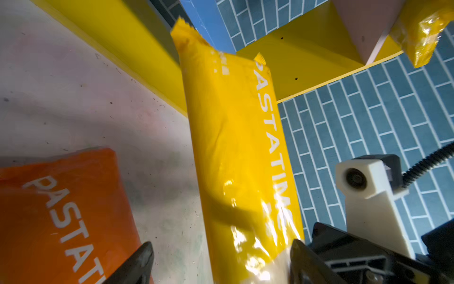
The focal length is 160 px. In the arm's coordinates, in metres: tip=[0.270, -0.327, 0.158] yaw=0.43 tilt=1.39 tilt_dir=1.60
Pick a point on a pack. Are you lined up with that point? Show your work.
Pack: at (236, 147)
Where the gripper would land if it went straight down: (219, 247)
Offset right in the picture ≈ -0.024 m, ignoring height (the point only appears right of the landing spot because of the viewpoint)
Offset up in the picture ≈ 0.045 m
Picture right, in the arm's axes = (cos(yaw), sin(yaw)) = (cos(0.43), sin(0.43)) = (0.909, 0.417)
Picture up, in the arm's axes = (-sin(yaw), cos(yaw)) = (-0.417, 0.909)
Move = offset right × picture right + offset up × picture up = -0.024 × (0.909, 0.417) + 0.045 × (-0.417, 0.909) = (-0.041, 0.031) m
Goal = tip + move = (0.270, -0.327) + (-0.041, 0.031) = (0.229, -0.296) m
Length of the move = √((-0.041)² + 0.031²) = 0.051 m
Lined up (within 0.02 m)? 0.051 ≥ 0.02, so no
